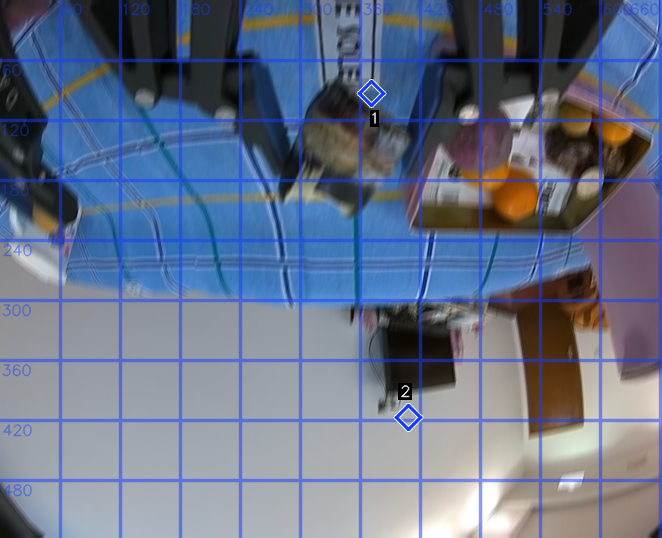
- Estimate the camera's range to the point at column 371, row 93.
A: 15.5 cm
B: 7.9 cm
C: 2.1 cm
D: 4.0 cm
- A
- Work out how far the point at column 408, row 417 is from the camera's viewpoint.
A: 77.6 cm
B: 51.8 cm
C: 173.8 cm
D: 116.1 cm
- C
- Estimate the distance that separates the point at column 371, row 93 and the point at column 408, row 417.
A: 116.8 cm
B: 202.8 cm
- B
